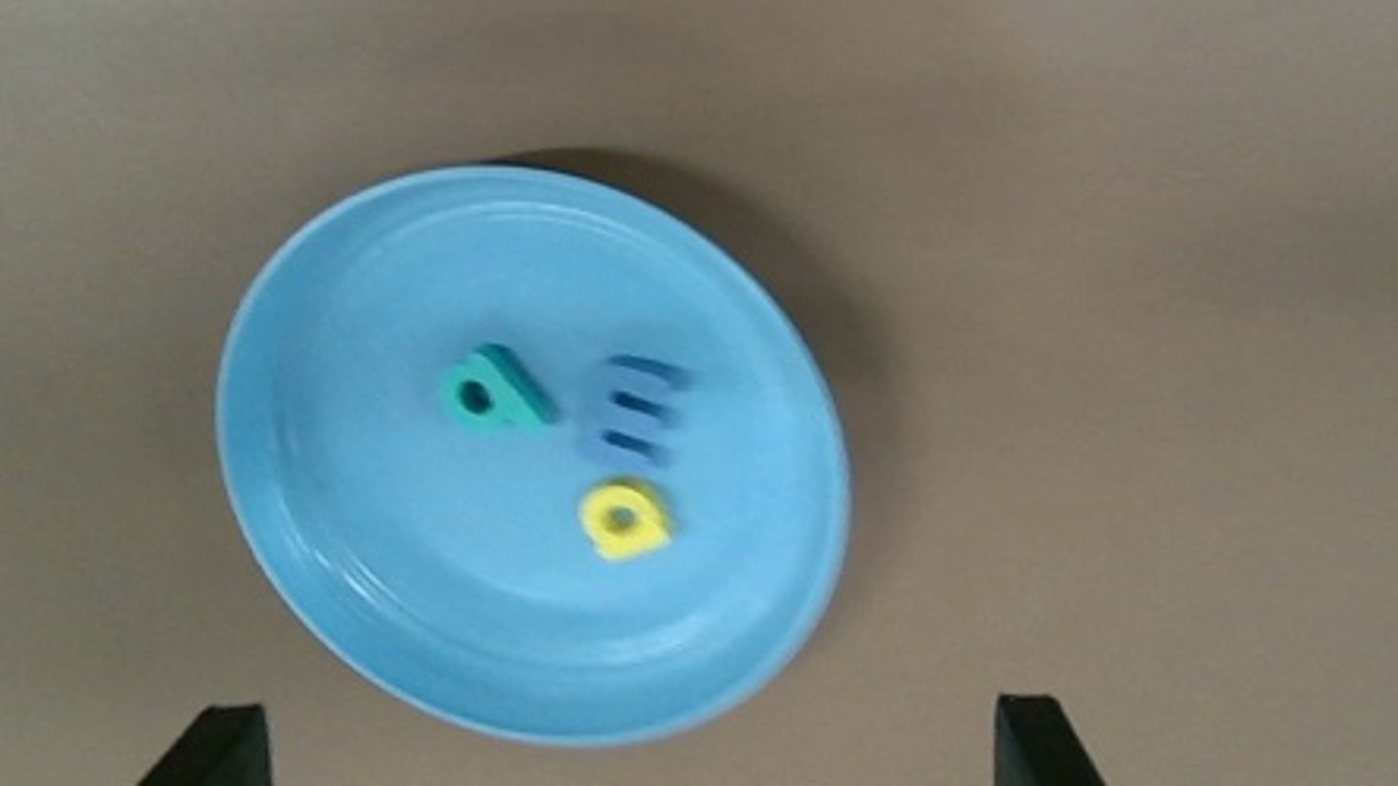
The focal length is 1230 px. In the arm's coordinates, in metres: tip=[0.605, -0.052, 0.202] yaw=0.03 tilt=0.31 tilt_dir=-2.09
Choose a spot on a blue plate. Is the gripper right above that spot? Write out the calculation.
Blue plate: at (329, 563)
Spot straight below the gripper: (799, 226)
Error right in the image ≈ -0.155 m
Error up in the image ≈ -0.118 m
Image right, in the arm's axes = (cos(yaw), sin(yaw)) = (cos(0.03), sin(0.03)) = (1.000, 0.030)
Image up, in the arm's axes = (-sin(yaw), cos(yaw)) = (-0.030, 1.000)
Move = error right × image right + error up × image up = -0.155 × (1.000, 0.030) + (-0.118) × (-0.030, 1.000) = (-0.151, -0.123) m
New position = tip + move = (0.605, -0.052) + (-0.151, -0.123) = (0.454, -0.175) m
Distance to move = √((-0.151)² + (-0.123)²) = 0.195 m
Lined up (within 0.02 m)? 0.195 ≥ 0.02, so no
